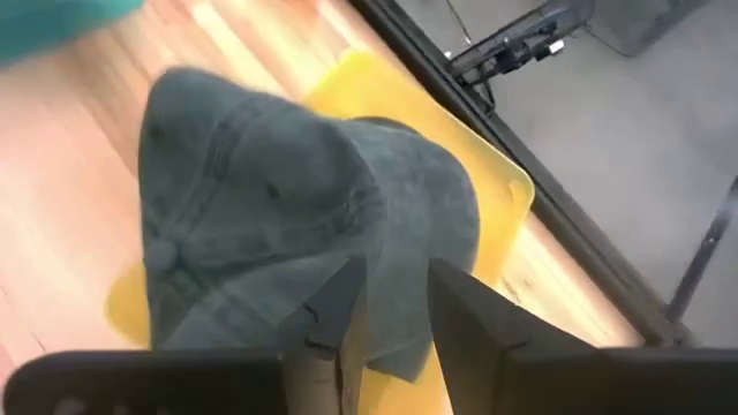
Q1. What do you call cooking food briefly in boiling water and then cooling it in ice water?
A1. Blanching

Q2. Can you see whether the hat at column 290, row 232 or the surface at column 50, row 19 is farther from the camera?
A2. surface at column 50, row 19

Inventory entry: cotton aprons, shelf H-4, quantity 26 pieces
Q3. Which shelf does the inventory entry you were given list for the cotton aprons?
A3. Shelf H-4

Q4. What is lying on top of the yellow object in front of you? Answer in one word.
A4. Hat

Q5. Which of the surface at column 82, row 146 and the surface at column 709, row 220 is at the greater distance from the camera?
A5. surface at column 709, row 220

Q6. Depth estimate for the surface at column 233, row 150, please. (in centimetres)
A6. 19.2

Q7. What margin of depth does the surface at column 384, row 119 have over the surface at column 397, row 322? (in centimetres)
A7. 10.8

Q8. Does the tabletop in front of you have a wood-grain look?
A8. Yes, the tabletop has a wood-grain look.

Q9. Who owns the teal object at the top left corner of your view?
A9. I can't tell who owns it from a photo.

